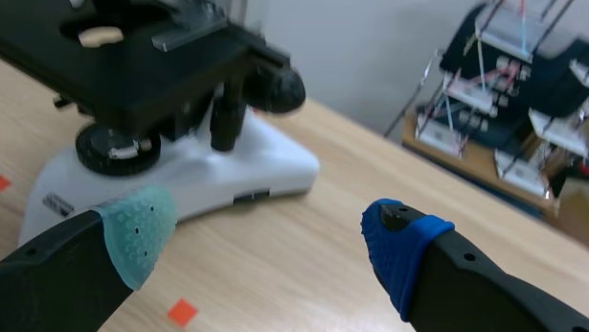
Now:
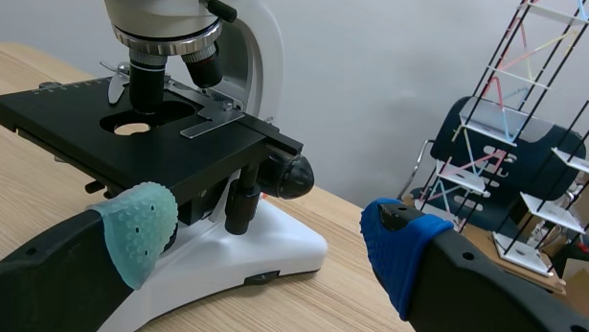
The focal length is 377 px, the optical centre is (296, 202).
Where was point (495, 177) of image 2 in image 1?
[504, 96]
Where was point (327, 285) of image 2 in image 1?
[317, 204]
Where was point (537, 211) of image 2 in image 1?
[543, 132]
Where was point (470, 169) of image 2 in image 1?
[479, 86]
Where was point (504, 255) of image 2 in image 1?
[502, 176]
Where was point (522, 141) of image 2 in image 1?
[539, 57]
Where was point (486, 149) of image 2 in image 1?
[498, 63]
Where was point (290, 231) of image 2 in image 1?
[280, 150]
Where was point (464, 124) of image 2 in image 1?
[479, 36]
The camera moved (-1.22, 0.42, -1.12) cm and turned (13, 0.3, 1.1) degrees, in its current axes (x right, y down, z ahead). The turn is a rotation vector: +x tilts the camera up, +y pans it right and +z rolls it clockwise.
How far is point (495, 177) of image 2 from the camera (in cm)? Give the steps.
Same point in image 1: (504, 96)
Lens distortion: small
Without the rotation = (504, 96) rotated by (-13, -0.3, -1.1) degrees = (493, 181)
Parallax in y = 181 - 177 = 4 px, too small to triangulate
Depth by eye: about 126.9 cm
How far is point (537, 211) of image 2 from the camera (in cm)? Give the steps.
Same point in image 1: (543, 132)
Lens distortion: small
Without the rotation = (543, 132) rotated by (-13, -0.3, -1.1) degrees = (535, 214)
Parallax in y = 214 - 211 = 3 px, too small to triangulate
Depth by eye: about 117.9 cm
